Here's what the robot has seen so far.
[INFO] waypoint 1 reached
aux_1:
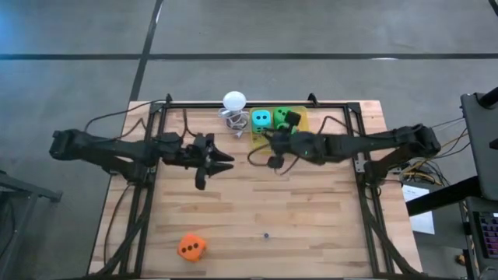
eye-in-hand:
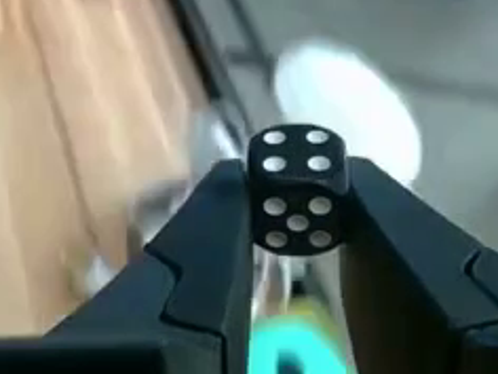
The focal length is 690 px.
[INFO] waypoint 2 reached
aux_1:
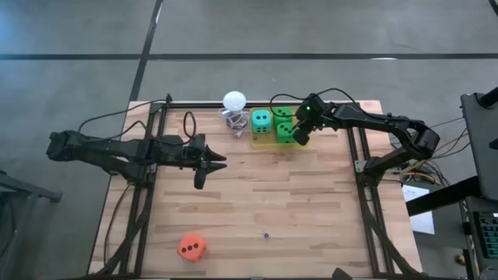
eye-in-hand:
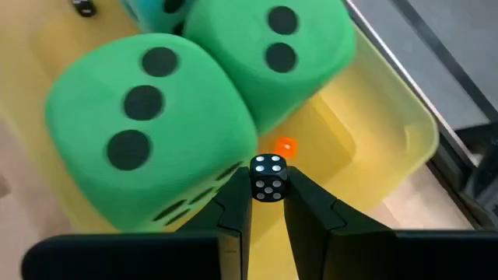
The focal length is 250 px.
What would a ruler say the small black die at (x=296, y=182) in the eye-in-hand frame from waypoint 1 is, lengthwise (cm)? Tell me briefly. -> Roughly 1.9 cm at its longest.
